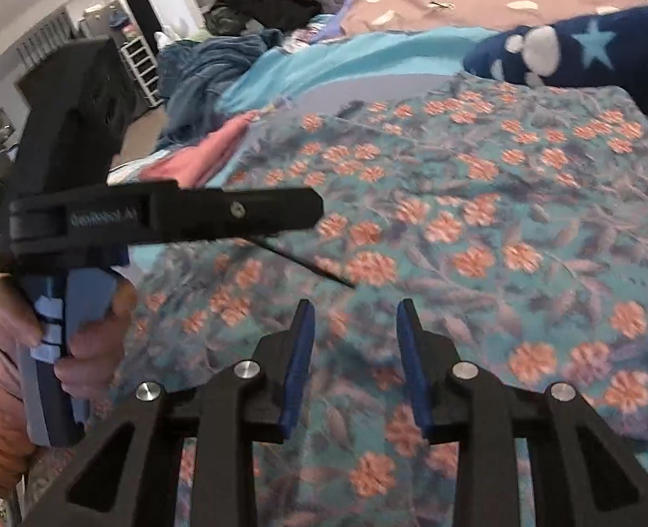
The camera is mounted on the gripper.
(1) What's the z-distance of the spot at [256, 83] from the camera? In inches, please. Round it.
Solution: Measured from the camera, the spot at [256, 83] is 29 inches away.
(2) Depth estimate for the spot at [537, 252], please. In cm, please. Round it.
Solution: The camera is separated from the spot at [537, 252] by 14 centimeters.
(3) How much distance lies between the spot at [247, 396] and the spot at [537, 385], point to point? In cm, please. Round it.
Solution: Straight-line distance, the spot at [247, 396] to the spot at [537, 385]: 11 centimeters.
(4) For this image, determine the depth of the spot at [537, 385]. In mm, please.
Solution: The range from the camera to the spot at [537, 385] is 106 millimeters.
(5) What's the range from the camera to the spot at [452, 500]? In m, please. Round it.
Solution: The camera is separated from the spot at [452, 500] by 0.09 meters.
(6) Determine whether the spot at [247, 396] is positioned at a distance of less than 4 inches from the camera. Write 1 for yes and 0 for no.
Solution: 1
